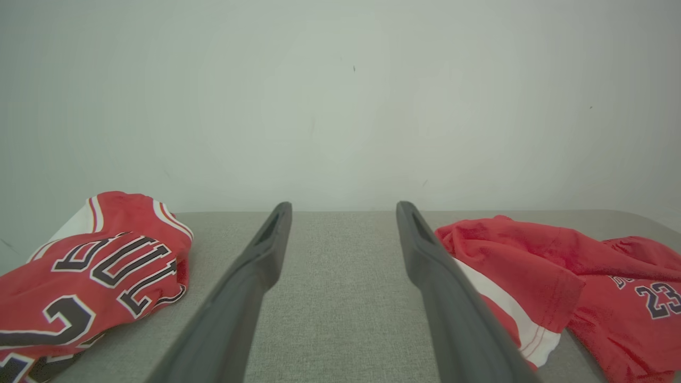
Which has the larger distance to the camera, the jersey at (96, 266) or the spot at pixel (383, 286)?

The spot at pixel (383, 286).

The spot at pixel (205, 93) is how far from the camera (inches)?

About 20.2 inches.

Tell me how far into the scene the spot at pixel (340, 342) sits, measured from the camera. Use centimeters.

About 22.7 centimeters.

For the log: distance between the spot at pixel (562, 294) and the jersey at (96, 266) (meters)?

About 0.406 meters.

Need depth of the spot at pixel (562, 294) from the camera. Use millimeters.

About 220 millimeters.

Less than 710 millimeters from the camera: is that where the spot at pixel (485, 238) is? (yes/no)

Yes.

